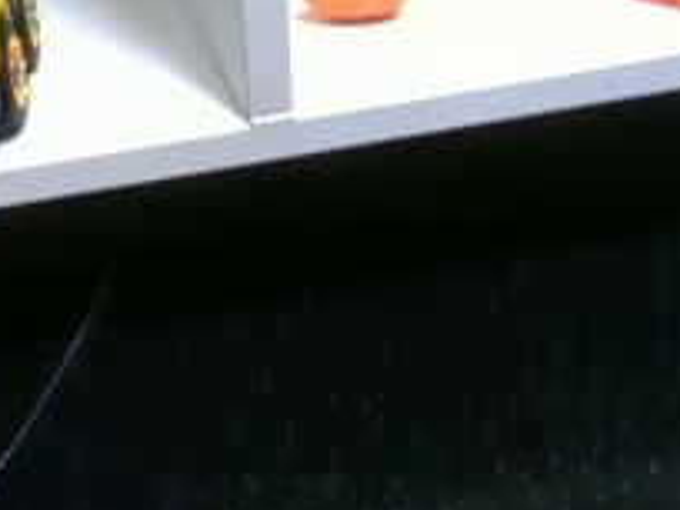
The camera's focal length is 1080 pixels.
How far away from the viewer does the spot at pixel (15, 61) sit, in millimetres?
around 304mm
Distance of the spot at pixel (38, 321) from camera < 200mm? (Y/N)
N
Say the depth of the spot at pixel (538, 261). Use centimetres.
around 41.6cm
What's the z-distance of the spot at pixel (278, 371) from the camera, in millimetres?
around 361mm
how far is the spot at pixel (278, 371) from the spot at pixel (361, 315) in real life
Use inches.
around 1.7in
